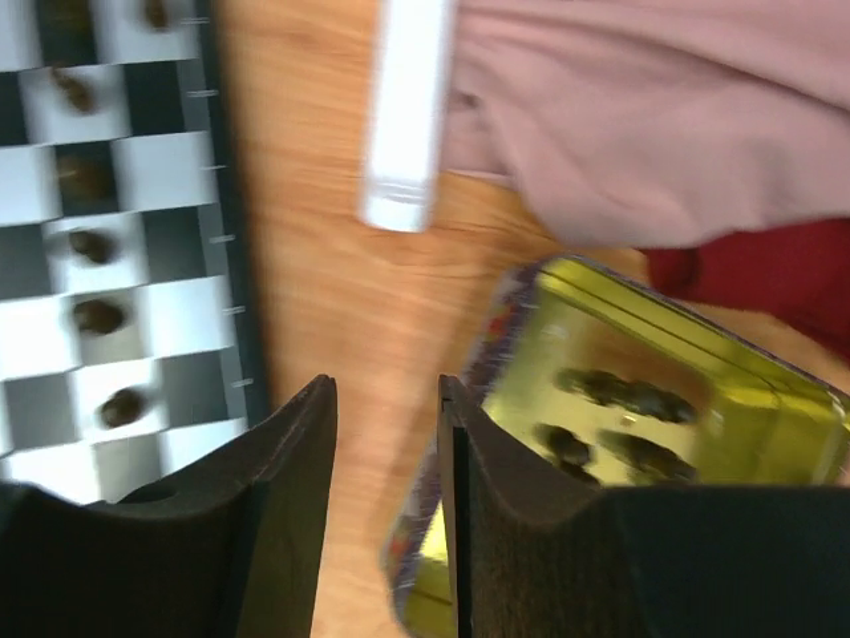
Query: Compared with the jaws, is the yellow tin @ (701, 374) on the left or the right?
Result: right
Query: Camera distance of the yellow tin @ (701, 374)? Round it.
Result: 30 cm
